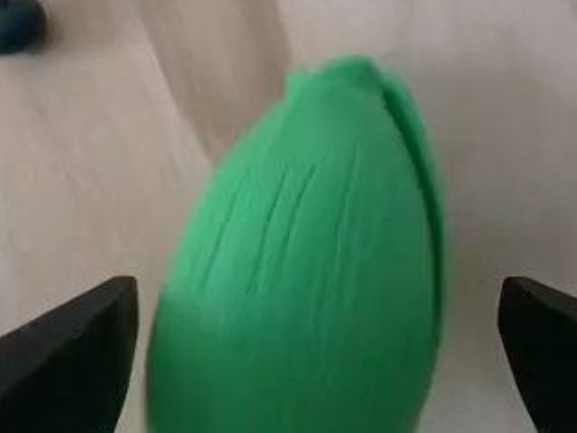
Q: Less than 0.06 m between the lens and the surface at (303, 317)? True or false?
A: False
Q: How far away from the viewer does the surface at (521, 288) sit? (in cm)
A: 10.3 cm
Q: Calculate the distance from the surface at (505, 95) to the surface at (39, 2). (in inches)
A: 4.1 in
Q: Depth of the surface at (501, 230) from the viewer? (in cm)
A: 12.7 cm
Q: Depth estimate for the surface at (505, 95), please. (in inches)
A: 4.9 in
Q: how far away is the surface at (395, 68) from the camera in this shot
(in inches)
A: 5.0 in
